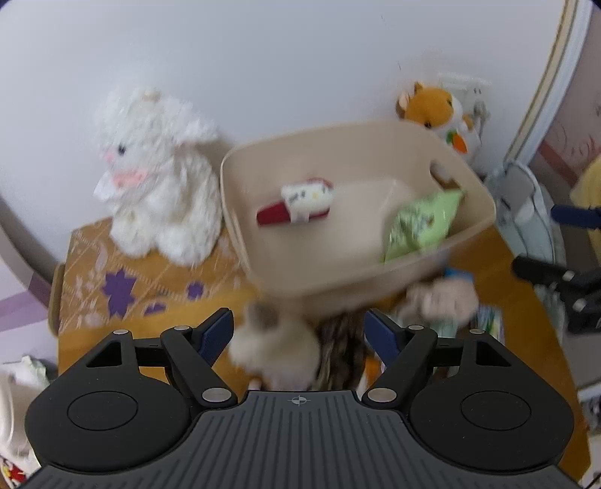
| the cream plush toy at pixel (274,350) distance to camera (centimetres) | 23.4 |
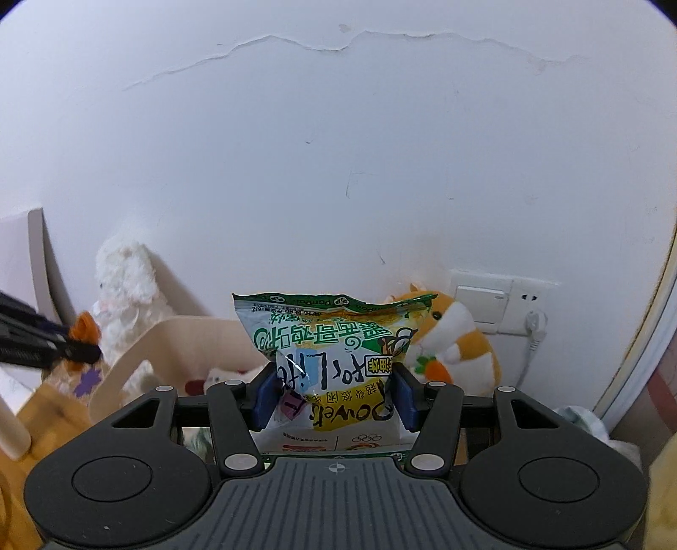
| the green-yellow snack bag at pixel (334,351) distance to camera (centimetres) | 11.9 |
